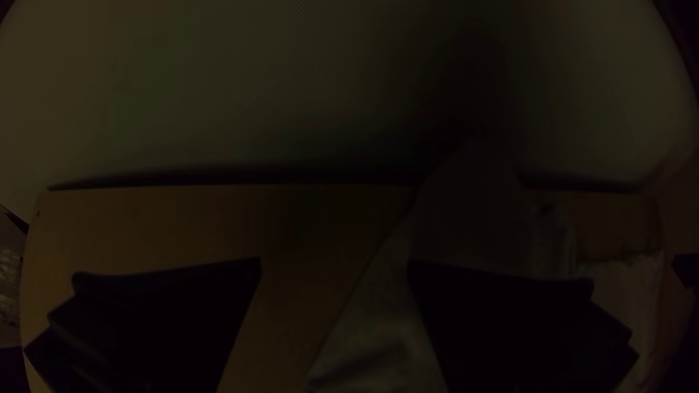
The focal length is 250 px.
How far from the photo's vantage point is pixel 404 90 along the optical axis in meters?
0.125

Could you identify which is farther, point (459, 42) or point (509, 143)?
point (509, 143)

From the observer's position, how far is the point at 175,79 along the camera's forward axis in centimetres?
10.3

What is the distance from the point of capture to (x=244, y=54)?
101 millimetres

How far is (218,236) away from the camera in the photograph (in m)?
0.135

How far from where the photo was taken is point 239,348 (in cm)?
10.9

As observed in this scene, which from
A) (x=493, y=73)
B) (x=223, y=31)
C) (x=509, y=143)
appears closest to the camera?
(x=223, y=31)

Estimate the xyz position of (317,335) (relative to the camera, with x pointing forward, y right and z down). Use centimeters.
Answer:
(11.5, -0.8, 7.0)

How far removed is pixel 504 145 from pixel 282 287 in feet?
0.623

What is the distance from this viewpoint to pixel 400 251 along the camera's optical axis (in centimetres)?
12.2

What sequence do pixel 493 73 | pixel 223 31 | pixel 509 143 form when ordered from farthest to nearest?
pixel 509 143
pixel 493 73
pixel 223 31

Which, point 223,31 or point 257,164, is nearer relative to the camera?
point 223,31

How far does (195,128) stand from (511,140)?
0.749 feet

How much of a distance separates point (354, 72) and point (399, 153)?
0.239ft

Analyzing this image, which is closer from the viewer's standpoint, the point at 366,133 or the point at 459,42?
the point at 459,42

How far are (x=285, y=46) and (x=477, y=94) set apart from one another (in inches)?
4.48

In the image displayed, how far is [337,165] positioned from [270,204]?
54 millimetres

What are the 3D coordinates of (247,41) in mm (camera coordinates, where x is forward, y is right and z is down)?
(95, -40, -74)

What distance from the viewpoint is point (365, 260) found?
134mm

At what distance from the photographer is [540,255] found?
124mm

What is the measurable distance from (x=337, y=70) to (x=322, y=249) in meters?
0.094

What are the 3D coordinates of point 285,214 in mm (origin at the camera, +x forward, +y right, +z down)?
(144, -28, 9)

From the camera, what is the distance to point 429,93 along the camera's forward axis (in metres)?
0.127
